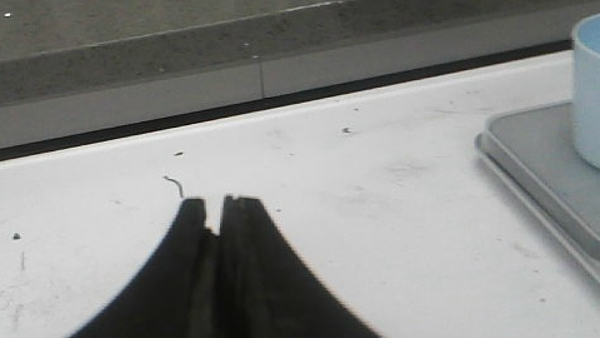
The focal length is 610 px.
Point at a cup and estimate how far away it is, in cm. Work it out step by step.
Location: (596, 35)
Endpoints: (598, 14), (598, 167)
Size in pixels = 167 - 14 = 153 px
Actual size ≈ 9.6 cm
Distance from the camera = focal length * actual size / size in pixels = 610 * 9.6 / 153 = 38.3 cm
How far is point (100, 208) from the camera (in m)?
0.479
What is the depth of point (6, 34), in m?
0.561
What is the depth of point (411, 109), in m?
0.544
